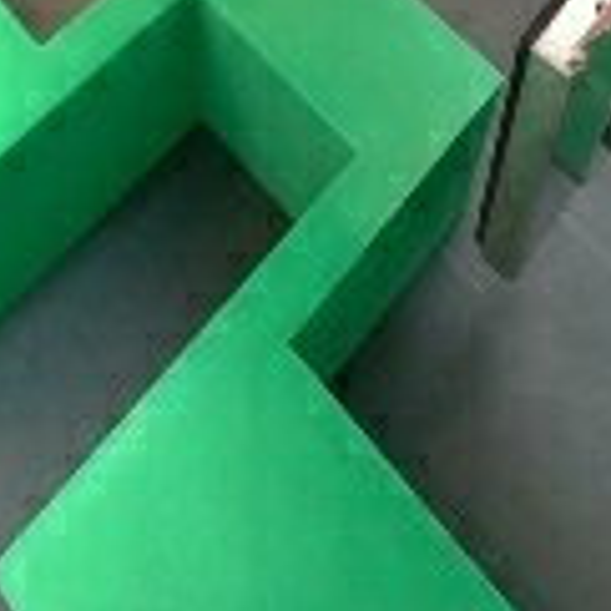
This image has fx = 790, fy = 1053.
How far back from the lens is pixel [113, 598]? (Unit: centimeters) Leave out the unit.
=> 10.2
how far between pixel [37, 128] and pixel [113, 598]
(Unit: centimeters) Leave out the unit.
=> 6.0
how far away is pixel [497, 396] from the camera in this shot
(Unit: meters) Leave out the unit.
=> 0.147
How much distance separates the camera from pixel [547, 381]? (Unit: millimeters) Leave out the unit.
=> 149
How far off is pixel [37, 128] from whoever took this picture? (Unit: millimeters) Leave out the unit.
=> 129
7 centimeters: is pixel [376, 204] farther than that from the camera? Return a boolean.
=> True
